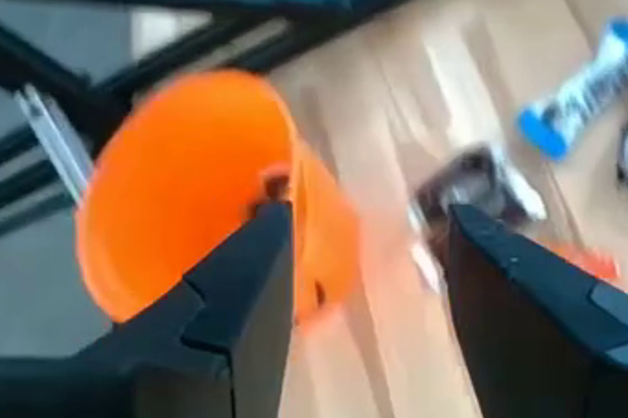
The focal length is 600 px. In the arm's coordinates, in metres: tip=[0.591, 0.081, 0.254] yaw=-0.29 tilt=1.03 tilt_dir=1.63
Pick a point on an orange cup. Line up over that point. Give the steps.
Orange cup: pixel (210, 190)
Going straight down, the gripper lands at: (600, 415)
Gap right in the image ≈ -0.208 m
Gap up in the image ≈ 0.148 m
Image right, in the arm's axes = (cos(yaw), sin(yaw)) = (cos(-0.29), sin(-0.29)) = (0.958, -0.286)
Image up, in the arm's axes = (-sin(yaw), cos(yaw)) = (0.286, 0.958)
Move = gap right × image right + gap up × image up = -0.208 × (0.958, -0.286) + 0.148 × (0.286, 0.958) = (-0.157, 0.201) m
Target = tip + move = (0.591, 0.081) + (-0.157, 0.201) = (0.434, 0.282) m
Length of the move = √((-0.157)² + 0.201²) = 0.255 m
Already lined up (within 0.02 m)? 0.255 ≥ 0.02, so no
